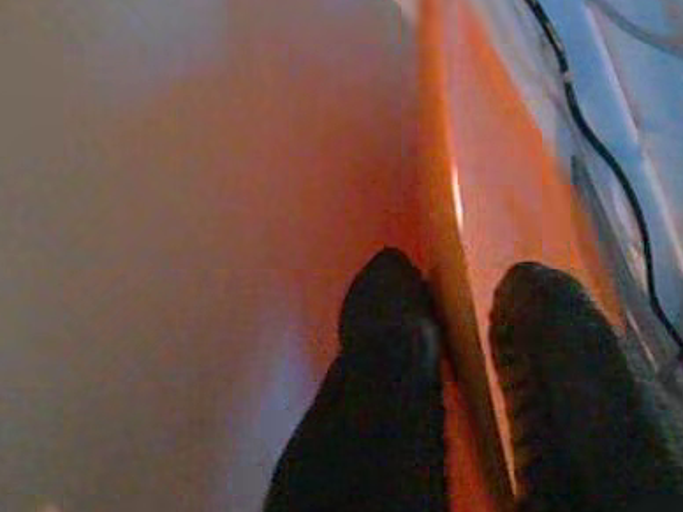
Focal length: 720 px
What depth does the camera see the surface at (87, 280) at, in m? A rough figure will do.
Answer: It's 0.09 meters away.
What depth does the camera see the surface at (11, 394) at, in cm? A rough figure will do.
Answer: Estimated at 8 centimeters.
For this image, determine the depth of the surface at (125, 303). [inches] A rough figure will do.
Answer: 4 inches from the camera.
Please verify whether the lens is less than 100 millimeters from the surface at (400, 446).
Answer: Yes
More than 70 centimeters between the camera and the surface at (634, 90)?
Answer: No
